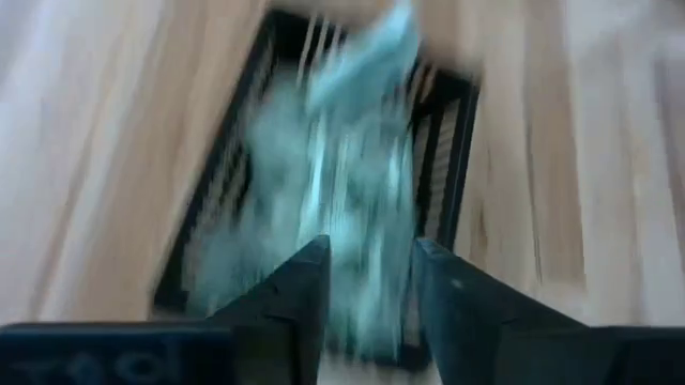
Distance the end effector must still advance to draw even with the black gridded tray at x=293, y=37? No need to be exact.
4in
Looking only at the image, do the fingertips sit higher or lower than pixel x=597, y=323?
higher
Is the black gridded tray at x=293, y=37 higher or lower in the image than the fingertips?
higher
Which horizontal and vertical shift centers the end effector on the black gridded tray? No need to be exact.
left: 1in, up: 3in
